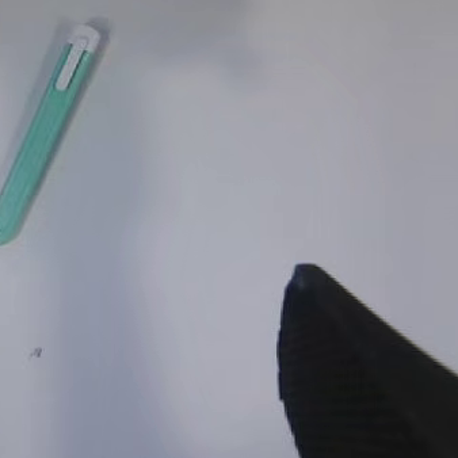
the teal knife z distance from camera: 14 in
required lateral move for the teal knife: Left
